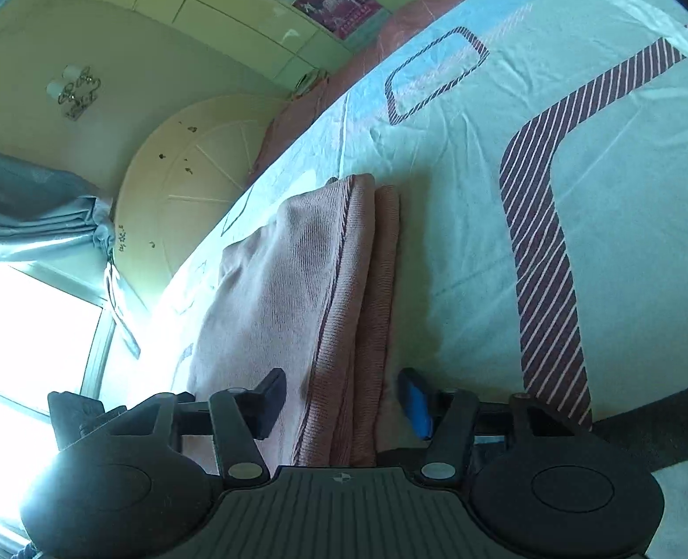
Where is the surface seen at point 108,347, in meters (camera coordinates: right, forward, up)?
(-0.944, 1.052, -0.257)

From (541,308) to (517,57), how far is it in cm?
17.5

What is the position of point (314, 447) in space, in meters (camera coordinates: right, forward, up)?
(-0.012, 0.119, -0.067)

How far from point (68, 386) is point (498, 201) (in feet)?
4.775

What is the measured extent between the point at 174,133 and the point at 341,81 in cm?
89.2

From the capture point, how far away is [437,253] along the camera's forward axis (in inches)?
6.51

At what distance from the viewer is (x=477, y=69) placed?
0.626ft

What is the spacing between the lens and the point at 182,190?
1373 millimetres

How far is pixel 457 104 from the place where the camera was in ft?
0.643

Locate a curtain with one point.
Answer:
[43,213]

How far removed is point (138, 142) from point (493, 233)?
1.746 m

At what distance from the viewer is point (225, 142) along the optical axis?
1.627 metres

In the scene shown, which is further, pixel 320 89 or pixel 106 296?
pixel 320 89

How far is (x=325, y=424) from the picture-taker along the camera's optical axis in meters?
0.124

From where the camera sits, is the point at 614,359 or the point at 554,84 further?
the point at 554,84

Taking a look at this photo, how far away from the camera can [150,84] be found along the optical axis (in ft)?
4.714

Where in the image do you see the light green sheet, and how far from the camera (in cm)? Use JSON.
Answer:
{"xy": [452, 213], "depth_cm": 16.7}

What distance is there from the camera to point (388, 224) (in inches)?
7.45
